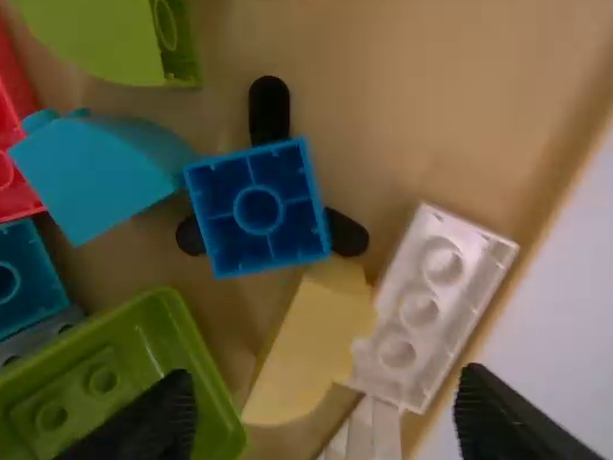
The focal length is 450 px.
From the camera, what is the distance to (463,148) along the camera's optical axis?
137 mm

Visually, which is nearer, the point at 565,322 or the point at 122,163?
the point at 122,163

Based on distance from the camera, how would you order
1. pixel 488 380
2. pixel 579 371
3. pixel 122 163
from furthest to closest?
pixel 579 371 → pixel 122 163 → pixel 488 380

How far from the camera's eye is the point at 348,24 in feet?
0.428

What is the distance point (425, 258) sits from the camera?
0.136 metres

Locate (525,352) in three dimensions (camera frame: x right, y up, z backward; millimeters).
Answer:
(78, -44, -156)

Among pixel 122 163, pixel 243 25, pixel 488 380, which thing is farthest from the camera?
pixel 243 25

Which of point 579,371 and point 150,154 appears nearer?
point 150,154

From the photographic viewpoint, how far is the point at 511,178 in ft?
0.454

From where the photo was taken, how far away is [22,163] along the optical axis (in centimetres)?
11.3

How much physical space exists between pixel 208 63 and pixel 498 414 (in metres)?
0.120

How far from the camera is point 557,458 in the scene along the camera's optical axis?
0.057 metres

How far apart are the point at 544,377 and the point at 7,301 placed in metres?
0.181

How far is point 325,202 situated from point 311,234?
24 millimetres

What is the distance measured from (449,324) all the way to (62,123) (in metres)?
0.123

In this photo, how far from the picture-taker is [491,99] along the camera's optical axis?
0.434 ft

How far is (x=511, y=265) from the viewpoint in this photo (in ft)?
0.460

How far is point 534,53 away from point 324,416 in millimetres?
142

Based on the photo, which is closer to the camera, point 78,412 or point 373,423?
point 78,412

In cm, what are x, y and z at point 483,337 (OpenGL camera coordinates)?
(5.8, -3.5, -14.3)

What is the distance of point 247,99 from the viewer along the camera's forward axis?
0.139 metres

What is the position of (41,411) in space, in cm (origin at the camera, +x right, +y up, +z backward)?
(-6.8, -4.7, -11.7)

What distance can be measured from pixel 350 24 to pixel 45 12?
0.078m
